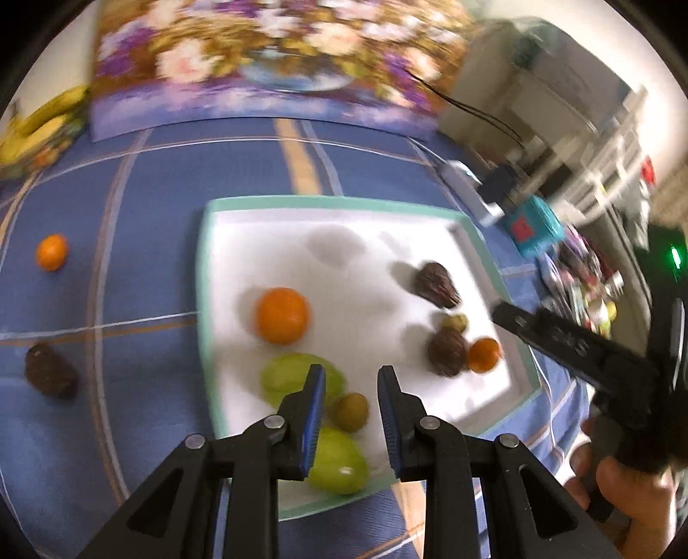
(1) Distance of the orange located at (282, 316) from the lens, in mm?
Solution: Somewhere near 159 mm.
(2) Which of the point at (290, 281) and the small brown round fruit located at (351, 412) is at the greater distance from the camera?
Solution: I'd go with the point at (290, 281).
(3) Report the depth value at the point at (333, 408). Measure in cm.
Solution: It's about 15.8 cm away.
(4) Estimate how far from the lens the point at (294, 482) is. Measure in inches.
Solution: Somewhere near 5.6 in.
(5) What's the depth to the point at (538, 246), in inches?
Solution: Close to 13.8 in.
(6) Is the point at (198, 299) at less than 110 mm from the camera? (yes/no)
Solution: No.
